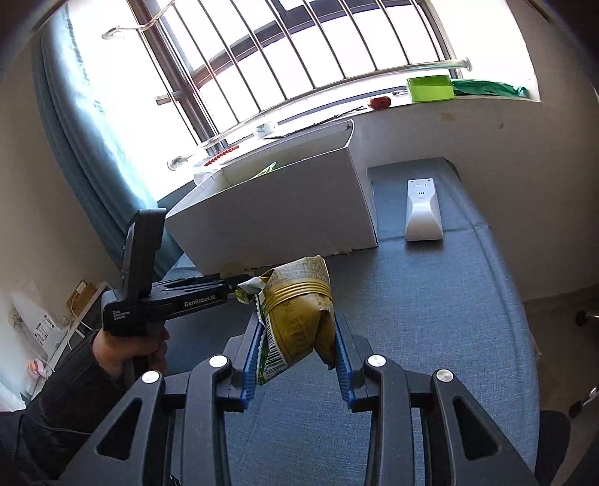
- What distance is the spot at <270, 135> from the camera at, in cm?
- 65.3 cm
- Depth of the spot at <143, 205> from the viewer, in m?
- 0.623 m
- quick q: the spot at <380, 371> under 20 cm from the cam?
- yep
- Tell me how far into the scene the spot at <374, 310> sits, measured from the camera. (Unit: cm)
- 19.3 cm
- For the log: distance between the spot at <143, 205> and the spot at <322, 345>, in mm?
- 764 mm
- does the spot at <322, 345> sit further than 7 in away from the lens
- nope
